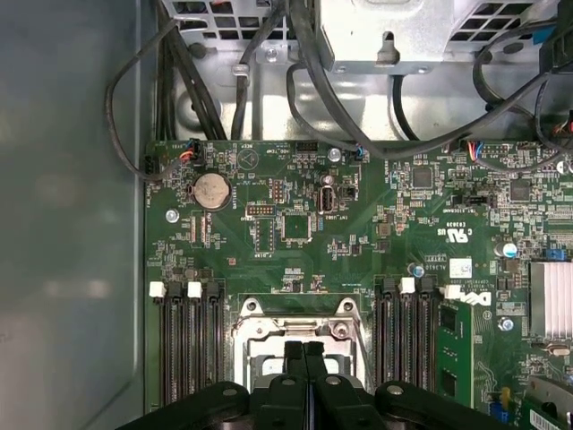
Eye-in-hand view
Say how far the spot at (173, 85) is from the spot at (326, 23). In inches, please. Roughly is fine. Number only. 5
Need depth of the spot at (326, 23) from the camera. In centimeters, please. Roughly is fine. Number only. 13
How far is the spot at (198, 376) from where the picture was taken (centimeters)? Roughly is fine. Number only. 20
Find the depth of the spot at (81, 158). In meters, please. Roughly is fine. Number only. 0.15
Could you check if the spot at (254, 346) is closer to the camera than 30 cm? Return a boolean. True
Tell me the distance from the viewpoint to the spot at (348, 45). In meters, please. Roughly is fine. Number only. 0.13
